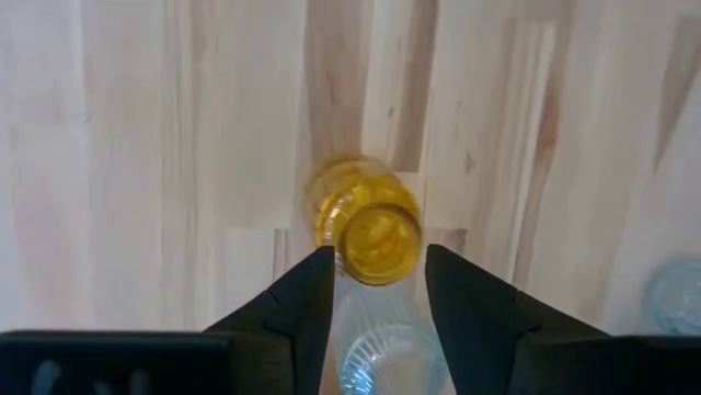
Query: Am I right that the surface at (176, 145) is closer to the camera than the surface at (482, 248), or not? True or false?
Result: True
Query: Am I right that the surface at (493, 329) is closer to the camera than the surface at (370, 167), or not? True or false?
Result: True
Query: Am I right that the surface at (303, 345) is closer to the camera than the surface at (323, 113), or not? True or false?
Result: True
